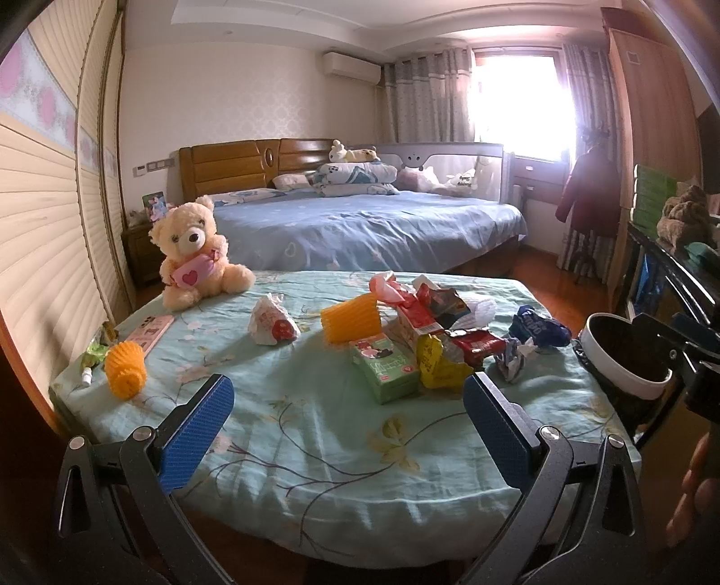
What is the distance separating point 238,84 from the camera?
2016mm

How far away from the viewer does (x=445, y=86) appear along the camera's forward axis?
2315mm

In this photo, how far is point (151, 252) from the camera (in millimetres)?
1813

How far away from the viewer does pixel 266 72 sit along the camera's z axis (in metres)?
2.127

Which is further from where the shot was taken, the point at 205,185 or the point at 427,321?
the point at 205,185

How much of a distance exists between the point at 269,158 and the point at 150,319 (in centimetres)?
251.3

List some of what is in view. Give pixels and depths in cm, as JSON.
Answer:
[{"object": "pink phone", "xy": [151, 331], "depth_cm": 40.3}, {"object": "blue bed", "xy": [360, 230], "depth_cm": 80.2}, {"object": "teddy bear", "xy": [194, 252], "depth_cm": 46.6}, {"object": "white wrapper", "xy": [272, 322], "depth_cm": 37.8}, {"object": "yellow wrapper", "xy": [434, 367], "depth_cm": 26.4}, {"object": "green carton", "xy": [385, 367], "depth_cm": 29.4}]

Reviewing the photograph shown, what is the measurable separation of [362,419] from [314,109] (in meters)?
3.287

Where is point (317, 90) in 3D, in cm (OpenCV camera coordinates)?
(-33.1, -237.3, 255.5)

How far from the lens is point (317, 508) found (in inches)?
6.84

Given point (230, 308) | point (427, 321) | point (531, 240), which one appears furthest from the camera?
point (531, 240)

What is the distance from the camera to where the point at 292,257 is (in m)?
0.699

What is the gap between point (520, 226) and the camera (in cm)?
164.3

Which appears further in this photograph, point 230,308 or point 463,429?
point 230,308

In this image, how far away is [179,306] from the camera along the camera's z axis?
471 mm

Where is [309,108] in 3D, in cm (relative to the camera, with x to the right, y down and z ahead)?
(-41.3, -211.0, 259.3)

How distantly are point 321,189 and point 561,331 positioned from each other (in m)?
2.000

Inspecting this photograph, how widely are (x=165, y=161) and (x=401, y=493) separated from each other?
274.8cm
